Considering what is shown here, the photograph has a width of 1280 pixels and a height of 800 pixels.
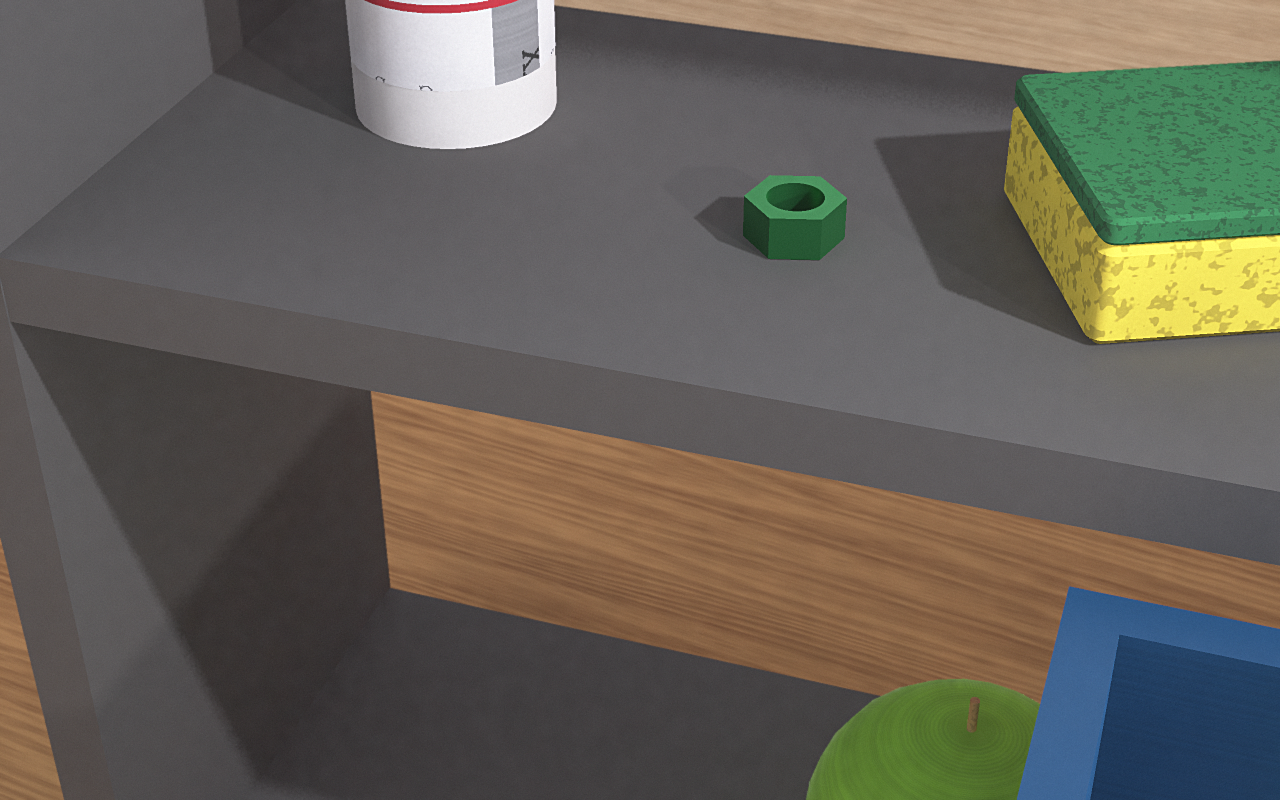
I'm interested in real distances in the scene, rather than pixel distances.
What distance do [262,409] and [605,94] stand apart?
0.478 feet

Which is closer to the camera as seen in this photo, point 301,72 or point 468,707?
point 301,72

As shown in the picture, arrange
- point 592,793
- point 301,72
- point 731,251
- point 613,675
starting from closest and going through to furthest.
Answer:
point 731,251 → point 301,72 → point 592,793 → point 613,675

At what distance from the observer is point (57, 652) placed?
49.3 centimetres

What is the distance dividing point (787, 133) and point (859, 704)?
9.05 inches

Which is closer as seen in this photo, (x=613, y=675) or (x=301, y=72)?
(x=301, y=72)

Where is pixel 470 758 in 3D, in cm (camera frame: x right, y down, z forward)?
(-5.3, 11.2, 61.3)

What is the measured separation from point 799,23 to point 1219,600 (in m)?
2.407

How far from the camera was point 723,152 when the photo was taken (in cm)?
46.4

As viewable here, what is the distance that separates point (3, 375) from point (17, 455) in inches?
0.89

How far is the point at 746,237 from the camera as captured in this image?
1.409ft

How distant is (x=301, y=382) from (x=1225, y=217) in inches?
11.67

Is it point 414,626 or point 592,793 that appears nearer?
point 592,793

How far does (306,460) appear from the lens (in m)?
0.596

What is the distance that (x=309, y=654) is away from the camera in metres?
0.624

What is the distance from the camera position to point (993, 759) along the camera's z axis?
505mm

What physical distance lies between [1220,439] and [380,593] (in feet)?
1.206

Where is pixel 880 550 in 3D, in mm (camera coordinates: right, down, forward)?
(88, 55, 722)

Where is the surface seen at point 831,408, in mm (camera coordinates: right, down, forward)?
(37, 2, 377)

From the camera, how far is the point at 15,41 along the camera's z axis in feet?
1.374

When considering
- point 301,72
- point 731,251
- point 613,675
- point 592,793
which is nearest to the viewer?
point 731,251

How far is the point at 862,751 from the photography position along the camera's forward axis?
517 millimetres

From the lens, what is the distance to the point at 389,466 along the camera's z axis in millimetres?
765
